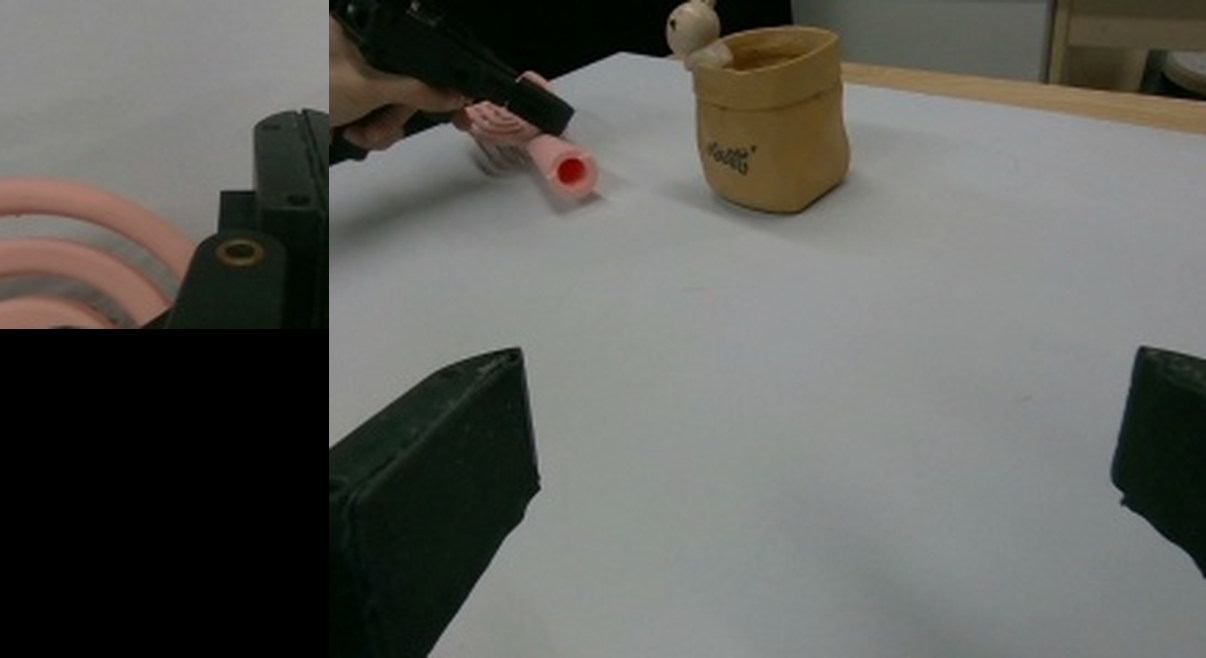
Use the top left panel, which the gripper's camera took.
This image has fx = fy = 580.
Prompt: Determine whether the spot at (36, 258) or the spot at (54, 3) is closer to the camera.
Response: The spot at (36, 258)

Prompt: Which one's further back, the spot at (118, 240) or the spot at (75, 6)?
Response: The spot at (75, 6)

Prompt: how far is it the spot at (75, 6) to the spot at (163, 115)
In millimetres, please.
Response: Approximately 42mm

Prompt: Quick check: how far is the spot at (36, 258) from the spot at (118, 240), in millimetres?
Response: Approximately 24mm

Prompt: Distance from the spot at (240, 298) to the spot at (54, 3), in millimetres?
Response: Approximately 123mm

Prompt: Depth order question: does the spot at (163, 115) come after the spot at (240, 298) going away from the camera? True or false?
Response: True

